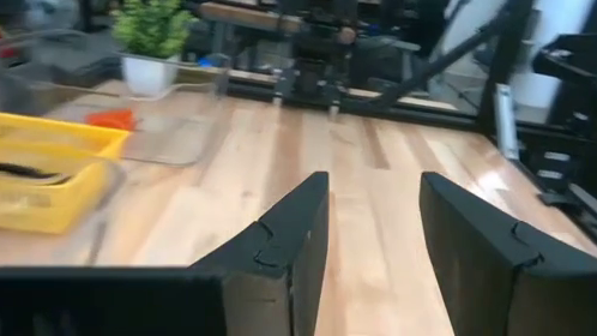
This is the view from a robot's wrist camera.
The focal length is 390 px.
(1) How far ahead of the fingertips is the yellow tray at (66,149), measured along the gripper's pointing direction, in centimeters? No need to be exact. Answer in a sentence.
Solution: The approach-axis offset between the TCP and the yellow tray at (66,149) is 27 cm.
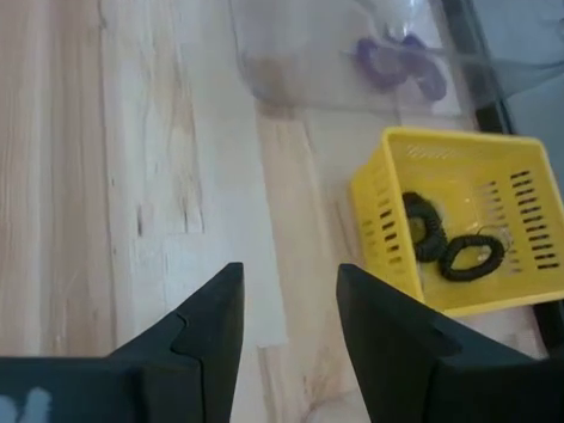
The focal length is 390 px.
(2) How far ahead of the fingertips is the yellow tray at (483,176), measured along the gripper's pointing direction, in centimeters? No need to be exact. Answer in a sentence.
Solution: The approach-axis offset between the TCP and the yellow tray at (483,176) is 21 cm.
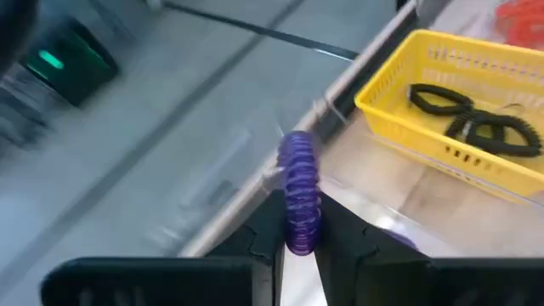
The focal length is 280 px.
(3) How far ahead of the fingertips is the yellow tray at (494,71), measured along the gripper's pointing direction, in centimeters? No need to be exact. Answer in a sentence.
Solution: The approach-axis offset between the TCP and the yellow tray at (494,71) is 16 cm.
